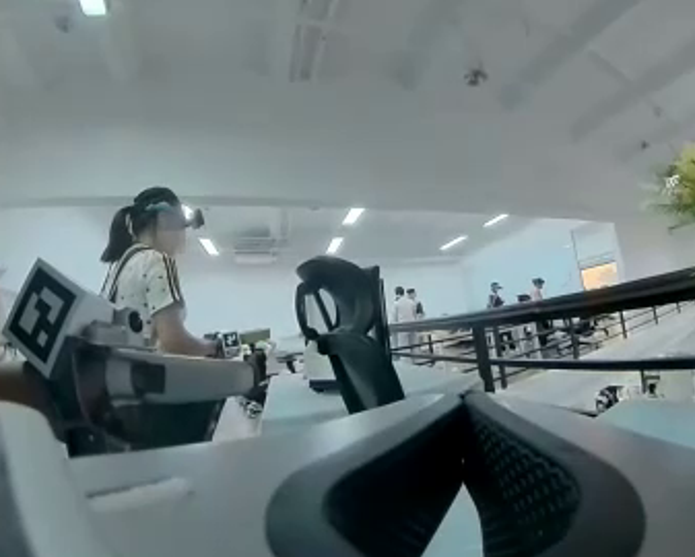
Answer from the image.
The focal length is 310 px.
<question>Between the surface at <479, 201> and the surface at <392, 7>, how far is it?</question>
<answer>2.19 meters</answer>
<question>Between the surface at <429, 386> and the surface at <434, 62>, how far is it?</question>
<answer>3.13 meters</answer>
<question>Between the surface at <477, 139> and the surface at <238, 128>, how far is it?</question>
<answer>2.57 meters</answer>
<question>Camera-to-surface at <429, 386> range?</question>
<answer>1.15 meters</answer>
<question>Which lies at a shorter distance from the camera: the surface at <434, 62> or the surface at <392, 7>?</question>
<answer>The surface at <392, 7></answer>
